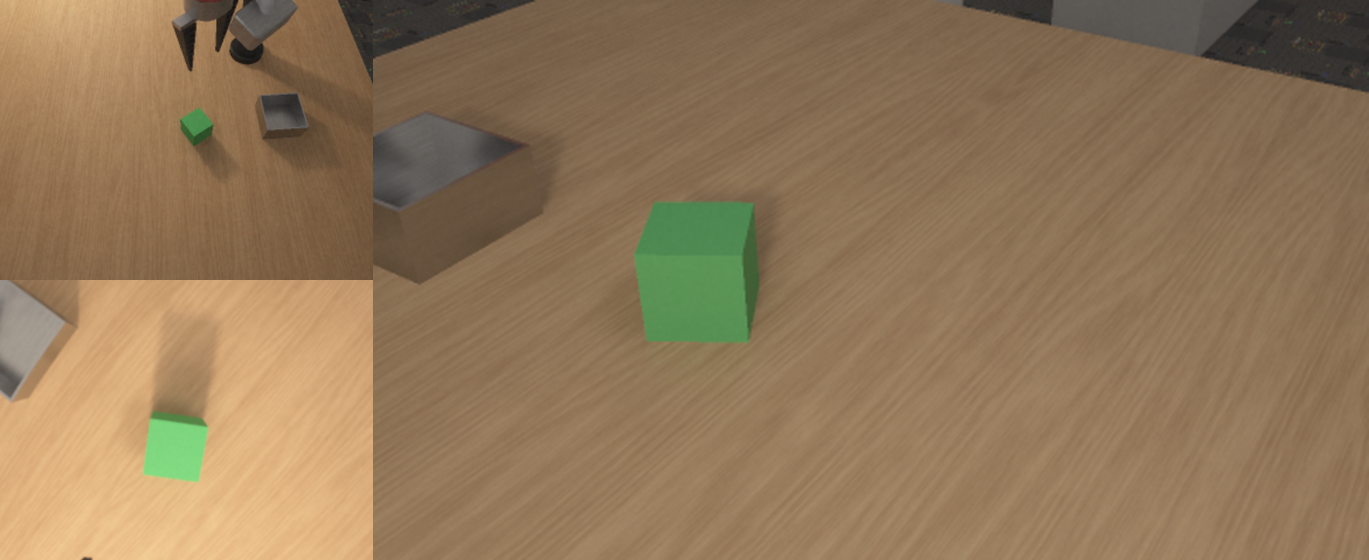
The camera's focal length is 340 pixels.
Input: Tell me which of point x=218, y=479 and the block seen at x=175, y=446 is more distant from the lens.
Output: Point x=218, y=479.
Input: Depth of the tray seen at x=12, y=338 from the viewer?
Output: ~327 mm.
Input: I'd like the distance from the camera to point x=334, y=526.
Output: ~385 mm.
